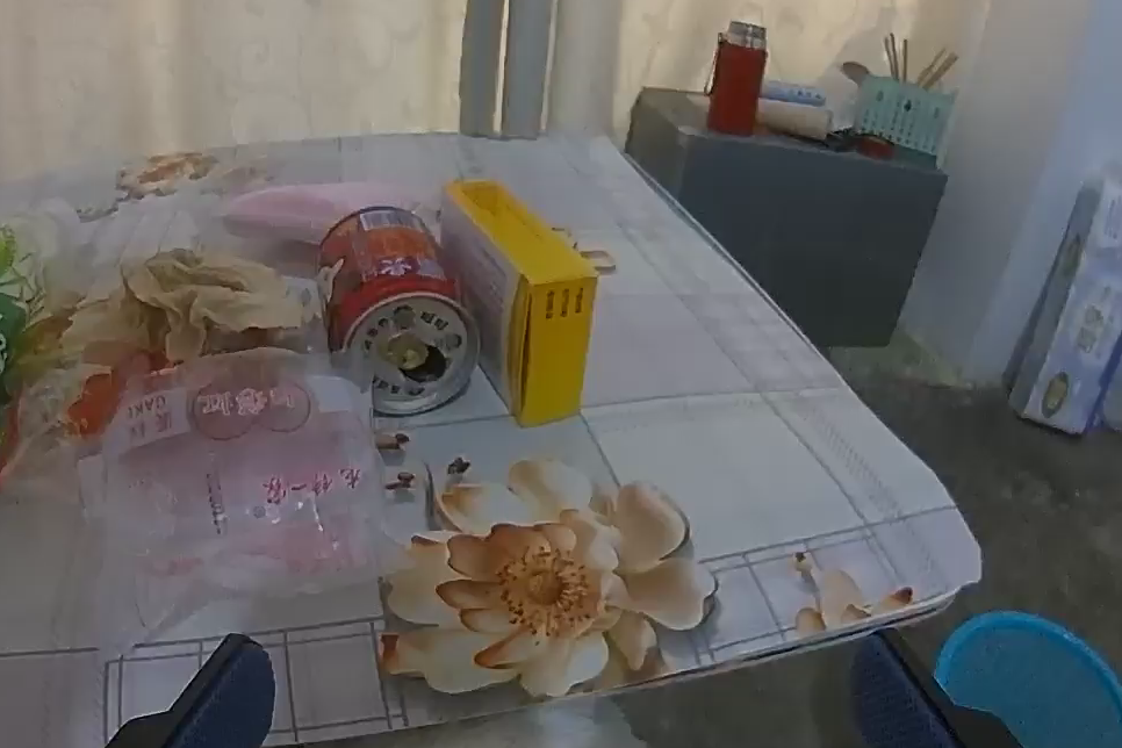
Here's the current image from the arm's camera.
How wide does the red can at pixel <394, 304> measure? ~0.056 meters
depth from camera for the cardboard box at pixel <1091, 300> ~1.063 meters
